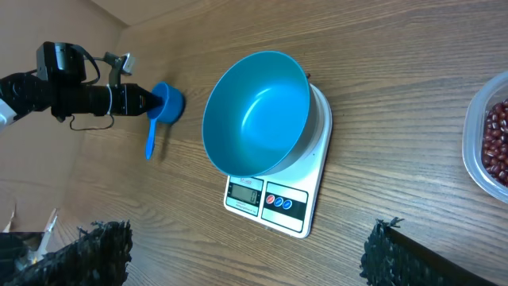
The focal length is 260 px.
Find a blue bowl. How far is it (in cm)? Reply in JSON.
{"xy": [258, 106], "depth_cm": 39.8}
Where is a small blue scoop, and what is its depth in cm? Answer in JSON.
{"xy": [167, 114], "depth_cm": 56.0}
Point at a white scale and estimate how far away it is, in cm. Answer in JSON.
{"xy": [272, 199], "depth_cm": 36.8}
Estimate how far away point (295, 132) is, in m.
0.350
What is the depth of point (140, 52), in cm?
79.9
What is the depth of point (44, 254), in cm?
82.2
